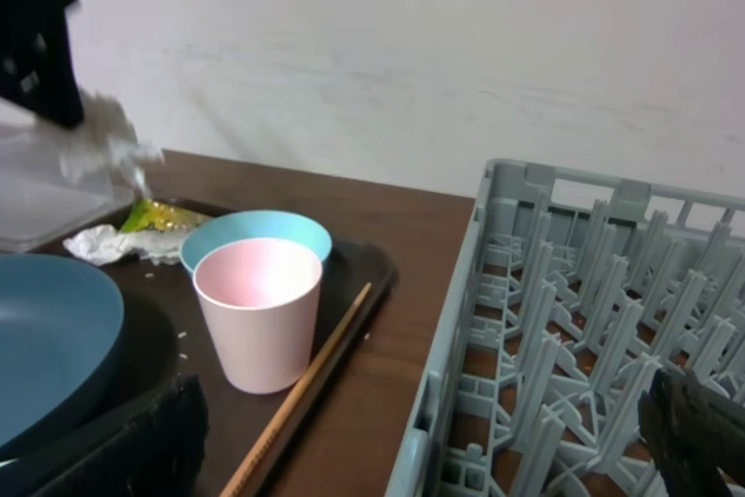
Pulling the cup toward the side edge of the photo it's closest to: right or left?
left
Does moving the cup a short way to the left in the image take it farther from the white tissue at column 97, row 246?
no
